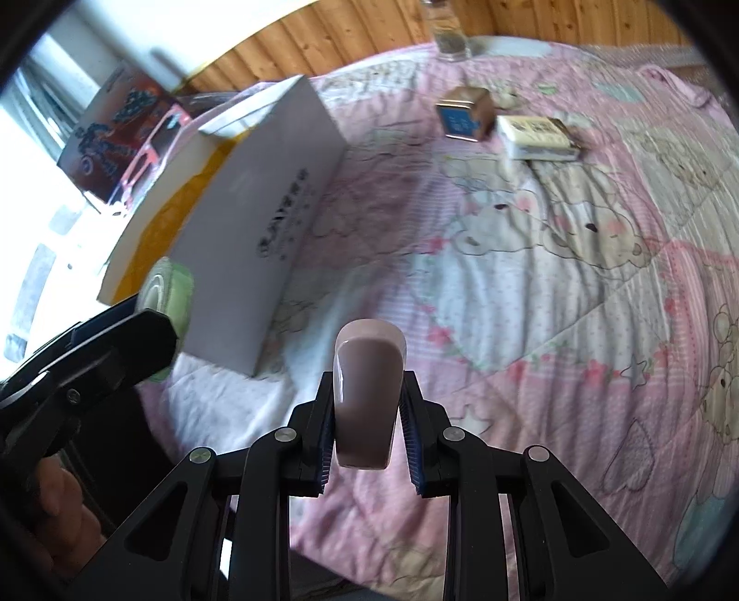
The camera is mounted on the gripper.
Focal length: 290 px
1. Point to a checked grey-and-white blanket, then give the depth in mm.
I can't see the checked grey-and-white blanket here.
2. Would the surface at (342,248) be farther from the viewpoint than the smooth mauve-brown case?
yes
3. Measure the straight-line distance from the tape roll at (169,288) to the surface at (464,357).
169 mm
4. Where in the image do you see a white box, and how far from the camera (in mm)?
(259,230), 225 mm
